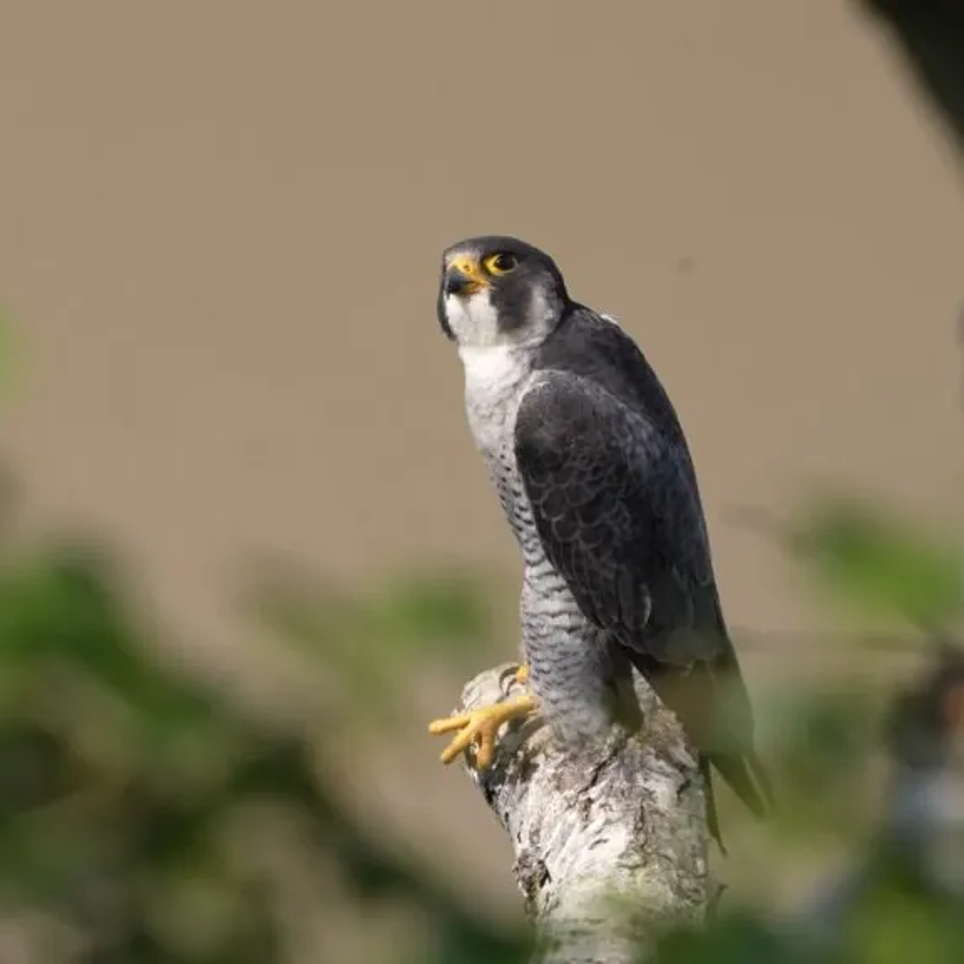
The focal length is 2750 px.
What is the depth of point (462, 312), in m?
1.768
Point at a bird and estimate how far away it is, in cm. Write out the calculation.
Pixel: (594, 519)
Endpoints: (496, 235), (717, 842)
Apparent size = sqrt((717 - 496)^2 + (842 - 235)^2) = 646 px
True size: about 40.0 cm
Distance from the camera = focal length * true size / apparent size = 2750 * 40.0 / 646 = 170.3 cm
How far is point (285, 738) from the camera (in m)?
0.791
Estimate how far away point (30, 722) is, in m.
0.785
